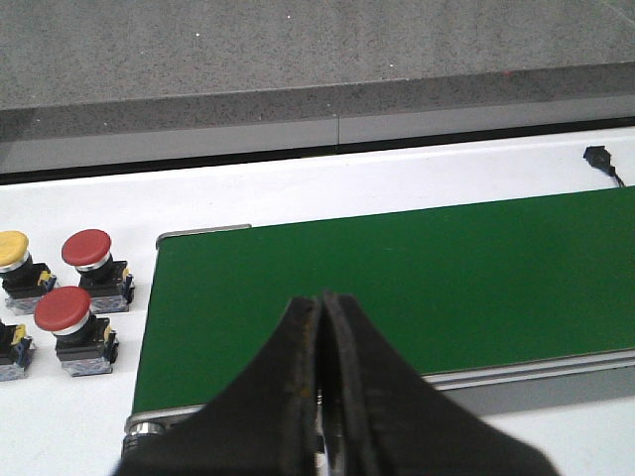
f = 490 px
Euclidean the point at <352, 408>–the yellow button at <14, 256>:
0.405 m
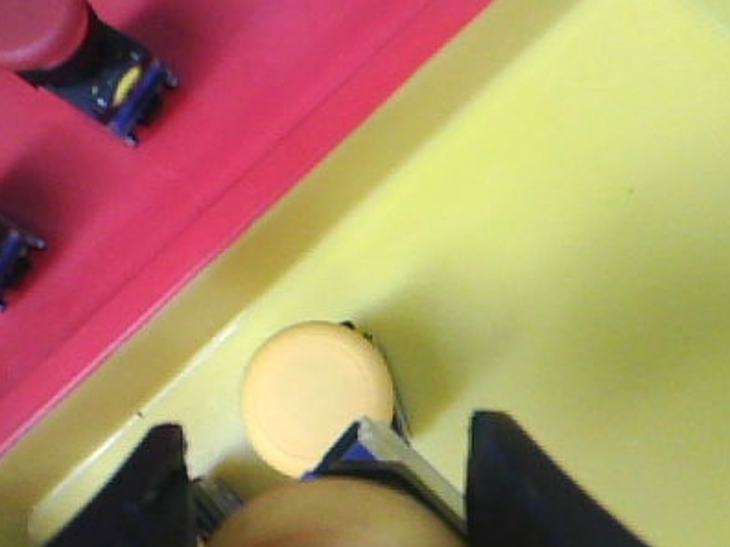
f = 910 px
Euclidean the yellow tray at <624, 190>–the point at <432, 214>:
0.061 m
